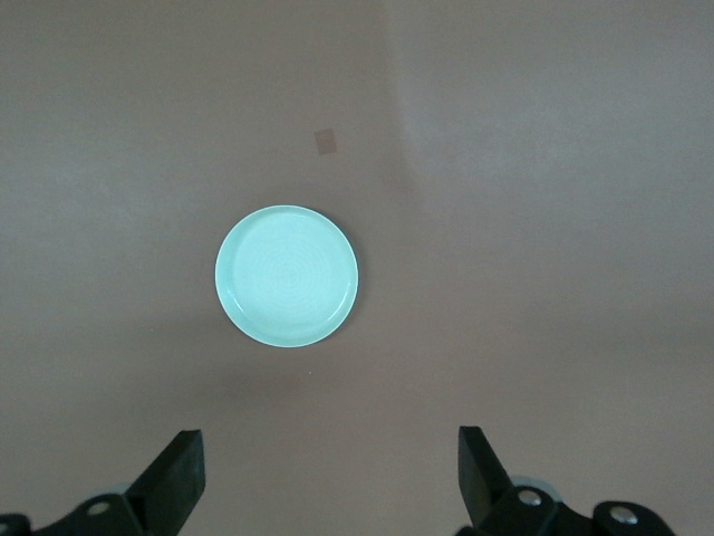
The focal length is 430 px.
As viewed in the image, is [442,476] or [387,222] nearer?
[387,222]

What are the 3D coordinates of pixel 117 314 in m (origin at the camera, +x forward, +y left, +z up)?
(0.582, 0.329, -0.056)

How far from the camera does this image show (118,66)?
0.542 metres

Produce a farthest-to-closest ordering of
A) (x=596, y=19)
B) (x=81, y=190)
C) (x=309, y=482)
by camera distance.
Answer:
(x=309, y=482) → (x=81, y=190) → (x=596, y=19)

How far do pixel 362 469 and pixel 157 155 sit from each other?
19.85 inches

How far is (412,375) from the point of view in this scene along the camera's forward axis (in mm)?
586

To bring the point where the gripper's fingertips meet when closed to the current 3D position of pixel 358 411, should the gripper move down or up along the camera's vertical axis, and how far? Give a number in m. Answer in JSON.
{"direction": "down", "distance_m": 0.128}

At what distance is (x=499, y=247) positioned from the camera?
22.13 inches

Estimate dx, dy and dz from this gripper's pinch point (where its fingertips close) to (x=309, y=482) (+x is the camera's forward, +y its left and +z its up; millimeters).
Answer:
(444, 62, -235)

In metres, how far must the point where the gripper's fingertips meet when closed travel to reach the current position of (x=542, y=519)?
0.086

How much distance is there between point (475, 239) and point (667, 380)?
327 millimetres

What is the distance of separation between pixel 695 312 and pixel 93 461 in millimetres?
853

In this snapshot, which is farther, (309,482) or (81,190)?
(309,482)

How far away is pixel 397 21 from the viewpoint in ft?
1.736

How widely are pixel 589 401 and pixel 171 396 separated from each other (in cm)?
57.5

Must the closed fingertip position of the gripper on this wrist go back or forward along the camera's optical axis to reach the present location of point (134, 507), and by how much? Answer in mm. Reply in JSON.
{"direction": "back", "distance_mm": 53}

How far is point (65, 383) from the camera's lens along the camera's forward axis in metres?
0.596

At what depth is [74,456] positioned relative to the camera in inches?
23.99

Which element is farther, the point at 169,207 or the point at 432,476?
the point at 432,476

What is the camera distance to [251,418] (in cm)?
59.8

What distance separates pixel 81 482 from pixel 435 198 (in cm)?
63.8

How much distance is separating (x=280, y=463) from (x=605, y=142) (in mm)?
609

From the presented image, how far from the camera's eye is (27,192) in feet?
1.847

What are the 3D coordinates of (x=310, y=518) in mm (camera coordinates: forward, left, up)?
(615, 71, -352)

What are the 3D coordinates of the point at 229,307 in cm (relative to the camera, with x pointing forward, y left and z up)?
(56.9, 17.3, -4.6)

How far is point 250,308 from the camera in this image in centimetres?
57.7

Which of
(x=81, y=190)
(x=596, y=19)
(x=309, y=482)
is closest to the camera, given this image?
(x=596, y=19)
